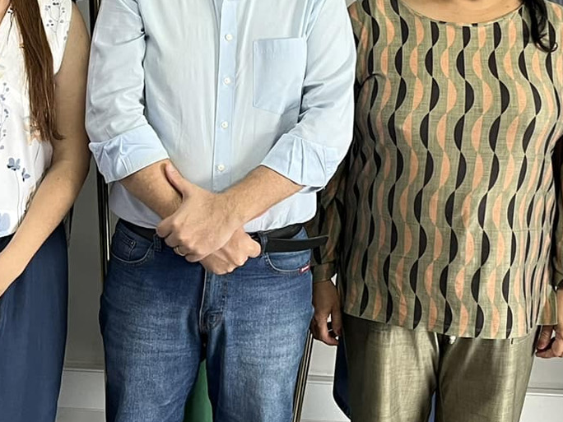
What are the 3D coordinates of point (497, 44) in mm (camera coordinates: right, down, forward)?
(419, -327, 2086)

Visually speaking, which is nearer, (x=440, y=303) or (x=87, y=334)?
(x=440, y=303)

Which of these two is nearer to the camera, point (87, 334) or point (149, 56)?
point (149, 56)

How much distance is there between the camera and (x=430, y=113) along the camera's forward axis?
2057mm

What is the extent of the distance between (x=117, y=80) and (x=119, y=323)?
0.48 metres

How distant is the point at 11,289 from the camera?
206cm

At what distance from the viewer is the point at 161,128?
205 cm

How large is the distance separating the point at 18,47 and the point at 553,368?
1900mm

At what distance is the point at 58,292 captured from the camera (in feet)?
7.05

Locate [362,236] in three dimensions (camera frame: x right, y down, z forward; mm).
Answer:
(162, 50, 2169)

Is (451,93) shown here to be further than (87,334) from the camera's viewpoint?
No

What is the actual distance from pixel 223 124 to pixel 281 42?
7.6 inches

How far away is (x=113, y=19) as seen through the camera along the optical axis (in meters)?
2.05

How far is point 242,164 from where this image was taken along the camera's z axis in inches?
80.4

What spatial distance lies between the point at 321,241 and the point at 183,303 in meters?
0.31

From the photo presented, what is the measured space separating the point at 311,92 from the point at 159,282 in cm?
47

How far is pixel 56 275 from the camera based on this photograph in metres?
2.14

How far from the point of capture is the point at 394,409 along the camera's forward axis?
85.2 inches

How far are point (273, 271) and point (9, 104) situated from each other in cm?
60

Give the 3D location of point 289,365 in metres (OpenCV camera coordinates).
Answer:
(0.01, 0.30, 2.13)

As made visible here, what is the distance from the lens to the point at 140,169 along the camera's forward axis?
1968 mm
